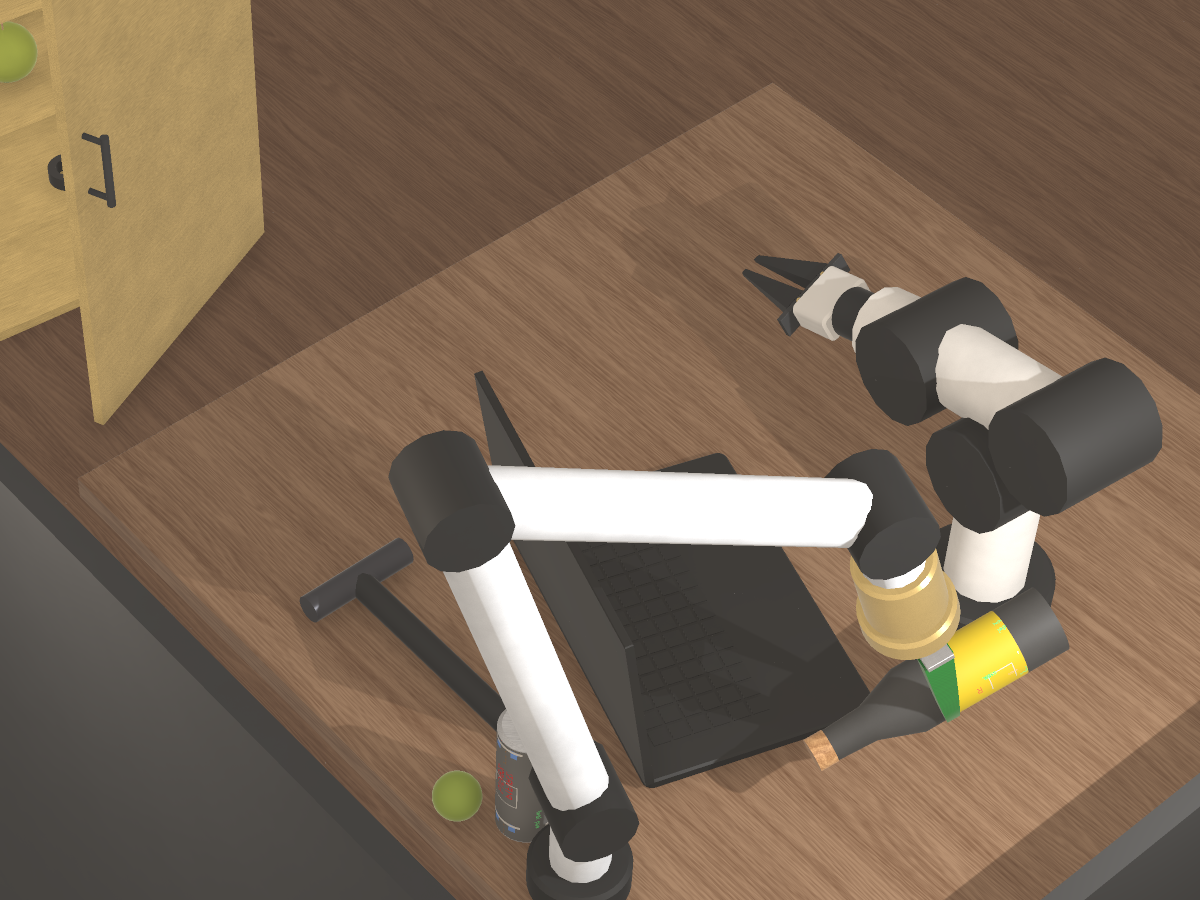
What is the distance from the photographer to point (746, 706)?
101.74 inches

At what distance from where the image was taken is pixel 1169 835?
213.1cm

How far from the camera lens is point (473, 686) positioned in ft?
8.434

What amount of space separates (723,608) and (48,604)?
787mm

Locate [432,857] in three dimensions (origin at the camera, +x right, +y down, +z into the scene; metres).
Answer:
(-0.192, 0.468, 3.382)

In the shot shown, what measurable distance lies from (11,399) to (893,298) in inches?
62.69

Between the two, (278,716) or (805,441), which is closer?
(805,441)

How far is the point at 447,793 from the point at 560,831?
160 mm

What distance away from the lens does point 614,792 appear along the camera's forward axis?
92.70 inches

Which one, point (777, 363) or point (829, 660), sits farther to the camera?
point (777, 363)

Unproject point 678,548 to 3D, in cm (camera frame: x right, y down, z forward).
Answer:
(7.2, 9.0, 270.5)

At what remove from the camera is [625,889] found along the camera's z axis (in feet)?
7.993

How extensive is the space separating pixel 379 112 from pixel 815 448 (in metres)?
1.610

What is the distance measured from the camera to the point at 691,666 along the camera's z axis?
102.79 inches

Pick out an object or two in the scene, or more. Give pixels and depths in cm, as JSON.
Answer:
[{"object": "hammer", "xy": [402, 623], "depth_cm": 261.7}, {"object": "laptop", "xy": [691, 635], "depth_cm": 263.5}]

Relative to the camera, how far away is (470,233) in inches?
161.08

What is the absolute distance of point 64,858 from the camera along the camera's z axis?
2.321 m

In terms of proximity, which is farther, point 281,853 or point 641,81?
point 641,81
